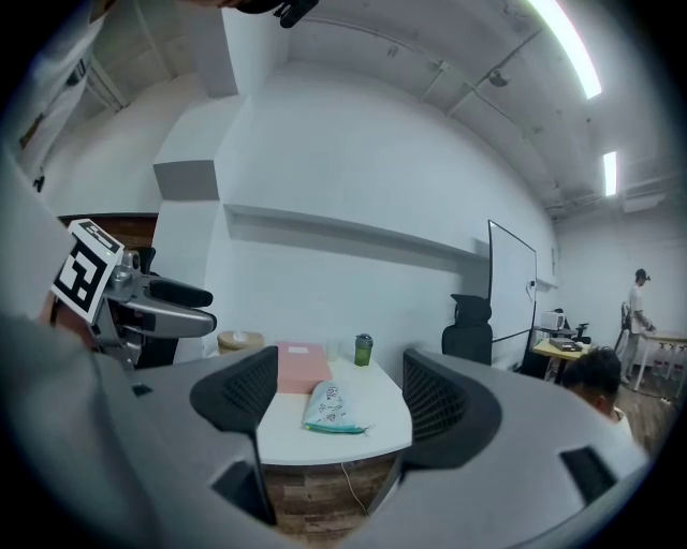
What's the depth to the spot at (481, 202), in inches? Close to 45.0 inches.
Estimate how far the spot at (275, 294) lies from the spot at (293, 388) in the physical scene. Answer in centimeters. I'd say 52.6 centimeters.
